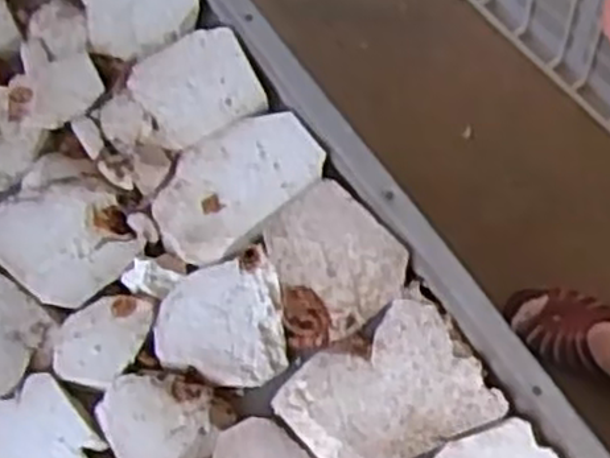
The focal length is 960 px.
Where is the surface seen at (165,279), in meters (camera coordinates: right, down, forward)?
(-0.069, 0.025, 0.474)

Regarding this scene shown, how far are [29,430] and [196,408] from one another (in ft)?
0.259

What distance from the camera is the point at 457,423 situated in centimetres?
42.4

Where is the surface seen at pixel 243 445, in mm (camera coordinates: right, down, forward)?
(-28, 99, 436)

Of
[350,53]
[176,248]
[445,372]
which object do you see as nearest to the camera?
[445,372]

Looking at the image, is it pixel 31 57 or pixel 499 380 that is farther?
pixel 31 57

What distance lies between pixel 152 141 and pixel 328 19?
2.476ft

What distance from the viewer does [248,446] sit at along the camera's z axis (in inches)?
17.14

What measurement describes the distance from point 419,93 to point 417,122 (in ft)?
0.132

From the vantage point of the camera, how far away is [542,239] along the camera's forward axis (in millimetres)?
1117

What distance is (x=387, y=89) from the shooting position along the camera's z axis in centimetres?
119.4

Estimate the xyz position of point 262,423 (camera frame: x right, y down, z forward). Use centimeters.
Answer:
(-2.0, 8.9, 43.9)

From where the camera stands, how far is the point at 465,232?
1.126 metres

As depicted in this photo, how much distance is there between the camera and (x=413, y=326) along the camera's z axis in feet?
1.458

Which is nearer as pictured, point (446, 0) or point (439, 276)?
point (439, 276)

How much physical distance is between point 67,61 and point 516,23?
0.846 metres

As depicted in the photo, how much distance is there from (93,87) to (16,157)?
0.055 m

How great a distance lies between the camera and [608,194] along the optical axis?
1.139m

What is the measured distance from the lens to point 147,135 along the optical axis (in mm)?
508

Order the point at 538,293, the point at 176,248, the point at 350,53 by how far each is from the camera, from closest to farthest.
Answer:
the point at 176,248 < the point at 538,293 < the point at 350,53

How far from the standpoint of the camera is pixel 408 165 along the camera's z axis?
116.1 centimetres

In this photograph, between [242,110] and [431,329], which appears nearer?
[431,329]

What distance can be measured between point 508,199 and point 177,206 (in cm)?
72.5
